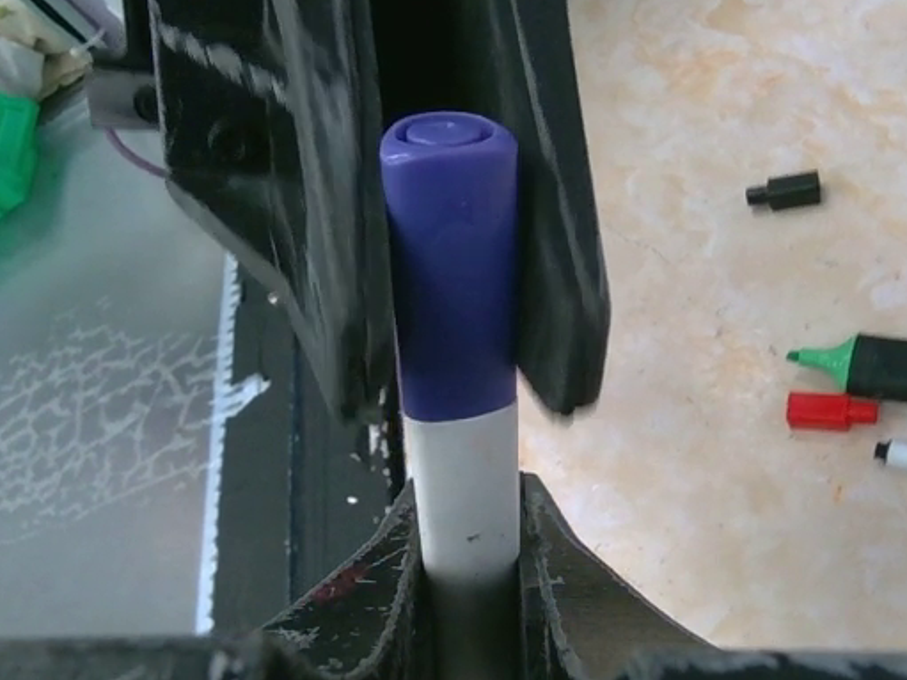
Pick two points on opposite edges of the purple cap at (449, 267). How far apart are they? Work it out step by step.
True size ~ 3.2 cm
Edges: (449, 112), (449, 419)
Size in pixels = 419 - 112 = 307 px
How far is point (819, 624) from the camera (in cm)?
28.5
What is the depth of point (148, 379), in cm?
53.8
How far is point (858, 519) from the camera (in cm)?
29.5
